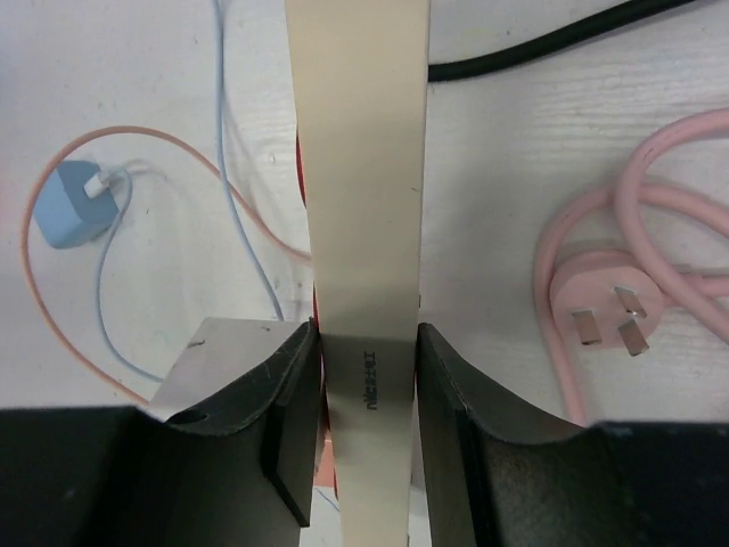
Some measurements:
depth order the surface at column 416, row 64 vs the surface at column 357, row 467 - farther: The surface at column 357, row 467.
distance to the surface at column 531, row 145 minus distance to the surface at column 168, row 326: -114mm.
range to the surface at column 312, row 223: 110mm.
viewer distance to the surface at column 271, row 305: 250mm.
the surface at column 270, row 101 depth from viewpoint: 222mm.
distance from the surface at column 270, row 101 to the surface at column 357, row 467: 174mm.
